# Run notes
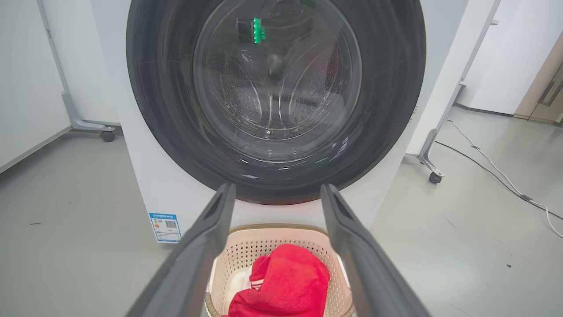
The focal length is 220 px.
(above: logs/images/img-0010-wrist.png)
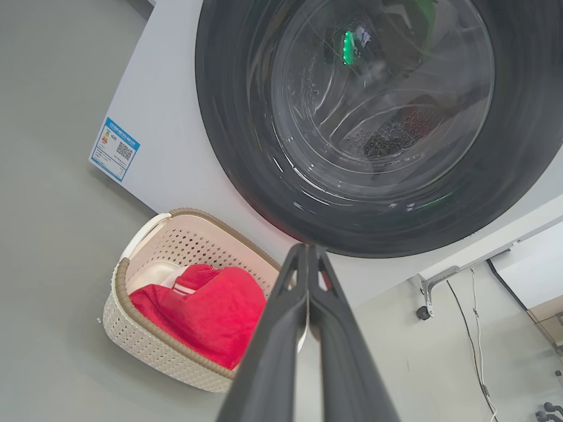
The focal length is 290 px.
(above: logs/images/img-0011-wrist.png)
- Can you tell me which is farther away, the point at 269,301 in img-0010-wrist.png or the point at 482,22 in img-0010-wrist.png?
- the point at 482,22 in img-0010-wrist.png
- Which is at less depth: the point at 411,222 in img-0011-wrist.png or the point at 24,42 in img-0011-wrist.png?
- the point at 411,222 in img-0011-wrist.png
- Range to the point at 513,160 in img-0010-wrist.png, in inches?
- roughly 46.9 inches
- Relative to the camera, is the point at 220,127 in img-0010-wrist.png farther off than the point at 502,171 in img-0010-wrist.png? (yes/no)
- no
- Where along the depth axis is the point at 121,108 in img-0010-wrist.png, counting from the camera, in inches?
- roughly 14.0 inches
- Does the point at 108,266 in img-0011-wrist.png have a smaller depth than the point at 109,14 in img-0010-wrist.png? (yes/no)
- no
